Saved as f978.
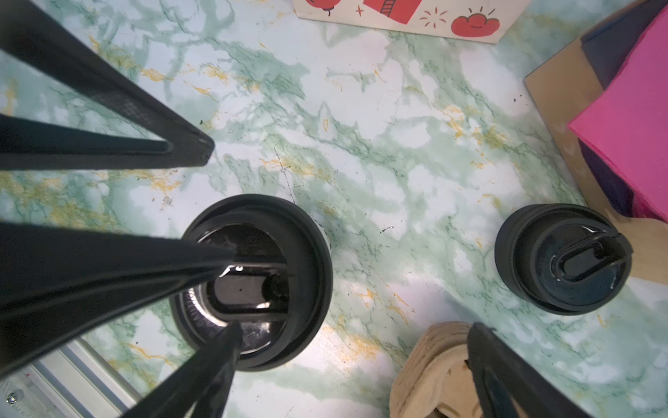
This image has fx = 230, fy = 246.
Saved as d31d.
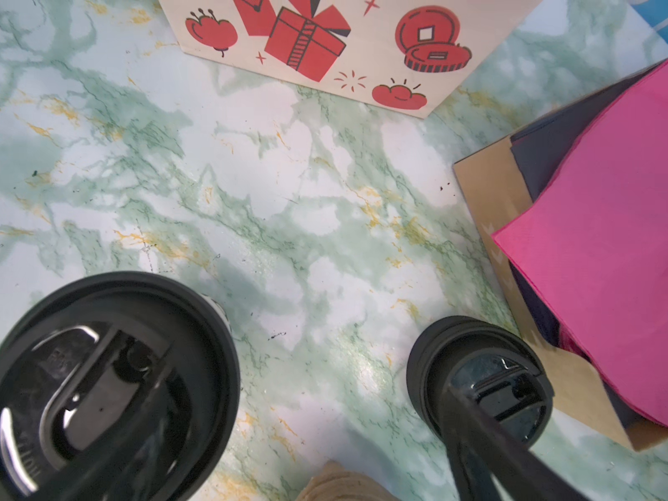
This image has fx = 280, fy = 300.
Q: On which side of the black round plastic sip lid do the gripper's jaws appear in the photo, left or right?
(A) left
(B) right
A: B
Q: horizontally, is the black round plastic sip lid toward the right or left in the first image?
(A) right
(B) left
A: A
